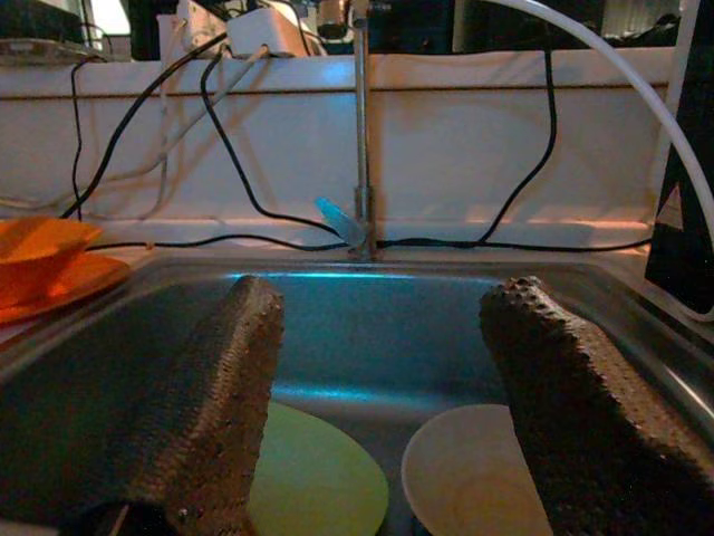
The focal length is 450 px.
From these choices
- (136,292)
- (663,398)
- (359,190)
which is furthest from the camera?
(359,190)

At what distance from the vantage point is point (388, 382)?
53.3 centimetres

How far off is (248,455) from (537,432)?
0.165 feet

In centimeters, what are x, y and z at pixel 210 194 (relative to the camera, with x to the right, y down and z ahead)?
(-20.1, -8.7, 59.7)

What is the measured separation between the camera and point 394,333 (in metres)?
0.52

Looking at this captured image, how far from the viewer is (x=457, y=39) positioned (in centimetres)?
56.6

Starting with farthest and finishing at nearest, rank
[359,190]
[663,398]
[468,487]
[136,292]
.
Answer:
[359,190] > [136,292] > [468,487] > [663,398]

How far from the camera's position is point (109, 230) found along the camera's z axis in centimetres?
61.8

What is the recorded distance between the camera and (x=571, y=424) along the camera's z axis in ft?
0.23

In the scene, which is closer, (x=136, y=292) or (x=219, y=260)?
(x=136, y=292)

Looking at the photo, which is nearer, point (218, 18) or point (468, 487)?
point (468, 487)

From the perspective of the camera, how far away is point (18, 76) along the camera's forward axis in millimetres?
555

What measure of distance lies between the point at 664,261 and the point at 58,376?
54.8 centimetres

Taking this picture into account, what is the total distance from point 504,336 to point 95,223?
0.67 m

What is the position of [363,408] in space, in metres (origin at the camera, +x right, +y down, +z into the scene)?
(0.003, 0.175, 0.527)

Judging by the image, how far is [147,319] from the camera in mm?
468

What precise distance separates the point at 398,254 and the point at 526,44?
282 millimetres

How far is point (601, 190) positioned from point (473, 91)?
20.3 cm

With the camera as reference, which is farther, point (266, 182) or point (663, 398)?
point (266, 182)

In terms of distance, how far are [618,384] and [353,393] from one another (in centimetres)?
49.8

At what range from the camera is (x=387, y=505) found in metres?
0.40

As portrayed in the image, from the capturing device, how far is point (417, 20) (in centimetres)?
56.9

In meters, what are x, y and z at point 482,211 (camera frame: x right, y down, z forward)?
(0.156, -0.062, 0.575)
